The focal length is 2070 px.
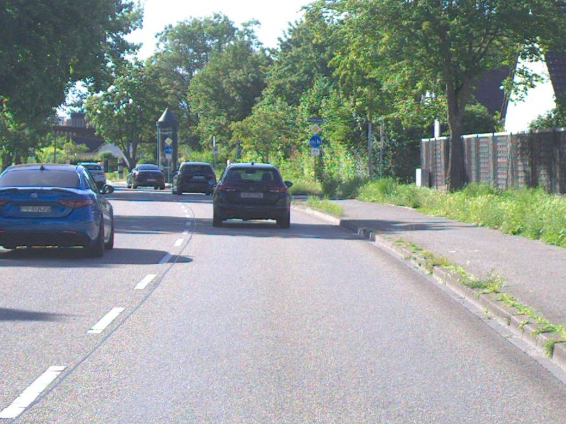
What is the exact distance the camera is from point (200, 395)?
1381 centimetres

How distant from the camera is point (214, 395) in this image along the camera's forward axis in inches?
543

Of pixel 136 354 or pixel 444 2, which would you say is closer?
pixel 136 354

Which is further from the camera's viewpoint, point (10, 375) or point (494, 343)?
point (494, 343)

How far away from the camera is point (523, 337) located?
19151 mm

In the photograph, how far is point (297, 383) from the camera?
1472cm

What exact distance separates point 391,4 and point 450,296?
33.2 m

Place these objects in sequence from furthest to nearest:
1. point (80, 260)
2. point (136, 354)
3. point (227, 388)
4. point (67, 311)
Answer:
point (80, 260) > point (67, 311) > point (136, 354) > point (227, 388)

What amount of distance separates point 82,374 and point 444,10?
44.1 m

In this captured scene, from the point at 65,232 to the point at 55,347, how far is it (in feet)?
42.7

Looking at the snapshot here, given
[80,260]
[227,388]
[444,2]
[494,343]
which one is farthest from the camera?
[444,2]

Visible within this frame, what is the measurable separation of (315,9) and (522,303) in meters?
40.0

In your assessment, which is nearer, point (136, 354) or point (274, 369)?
point (274, 369)

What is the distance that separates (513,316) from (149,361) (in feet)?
18.8

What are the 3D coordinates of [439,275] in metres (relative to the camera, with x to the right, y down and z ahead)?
(2.18, 0.88, 28.68)

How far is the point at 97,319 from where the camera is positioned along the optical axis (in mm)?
19878

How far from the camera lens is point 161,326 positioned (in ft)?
63.3

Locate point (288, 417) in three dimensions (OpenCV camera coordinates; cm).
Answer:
(3, 125, 1274)

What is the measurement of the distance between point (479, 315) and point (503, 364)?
4788 mm

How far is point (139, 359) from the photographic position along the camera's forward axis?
52.7ft

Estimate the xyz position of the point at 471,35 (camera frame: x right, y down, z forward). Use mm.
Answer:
(5114, -4755, 56097)

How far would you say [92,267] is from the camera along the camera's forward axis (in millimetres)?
29366

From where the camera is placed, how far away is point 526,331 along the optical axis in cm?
1946
